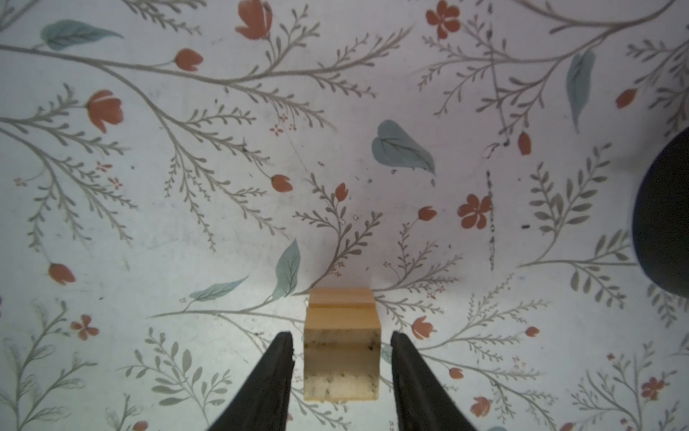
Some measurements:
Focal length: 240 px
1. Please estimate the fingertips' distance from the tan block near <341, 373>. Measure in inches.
0.3
